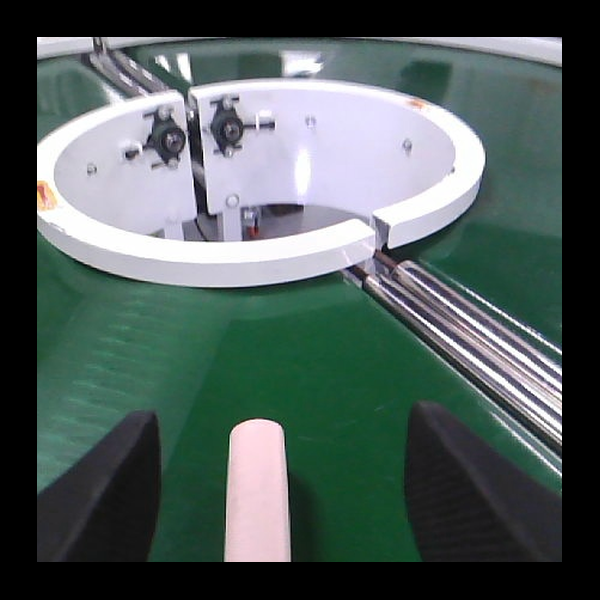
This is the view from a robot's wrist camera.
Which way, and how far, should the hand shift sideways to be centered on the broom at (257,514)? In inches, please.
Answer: Left 0.5 in
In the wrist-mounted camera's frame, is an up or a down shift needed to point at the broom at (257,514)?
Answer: Down
